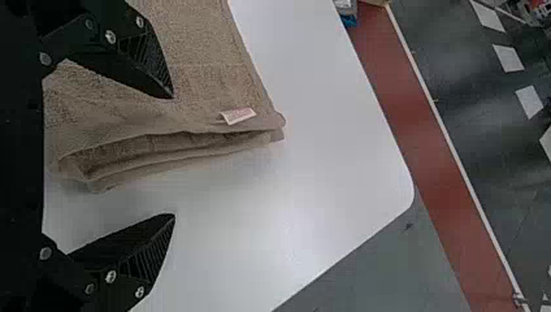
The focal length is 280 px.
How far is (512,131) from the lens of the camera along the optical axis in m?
3.98

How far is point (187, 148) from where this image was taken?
213mm

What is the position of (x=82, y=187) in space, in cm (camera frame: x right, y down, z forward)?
(-12.1, 2.0, 17.2)

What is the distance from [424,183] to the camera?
6.808ft

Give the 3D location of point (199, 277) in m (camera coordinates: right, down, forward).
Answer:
(-0.056, 0.085, 0.195)

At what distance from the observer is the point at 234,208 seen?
22.7cm

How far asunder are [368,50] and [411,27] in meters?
1.14

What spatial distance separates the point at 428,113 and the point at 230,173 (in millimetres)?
2687

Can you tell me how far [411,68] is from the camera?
261.8cm

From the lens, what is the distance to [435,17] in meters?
3.62

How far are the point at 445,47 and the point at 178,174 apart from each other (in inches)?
159.77

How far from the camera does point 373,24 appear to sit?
2462mm

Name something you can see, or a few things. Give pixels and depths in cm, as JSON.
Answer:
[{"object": "white tag", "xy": [238, 116], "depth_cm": 24.5}, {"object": "towel", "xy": [200, 78], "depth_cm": 24.0}]

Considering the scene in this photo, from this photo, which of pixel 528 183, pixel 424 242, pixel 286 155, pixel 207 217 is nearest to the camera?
pixel 207 217

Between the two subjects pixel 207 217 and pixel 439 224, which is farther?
pixel 439 224

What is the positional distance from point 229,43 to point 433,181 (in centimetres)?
229.8

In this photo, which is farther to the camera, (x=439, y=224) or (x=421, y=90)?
(x=421, y=90)

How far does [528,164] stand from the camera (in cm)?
390.3
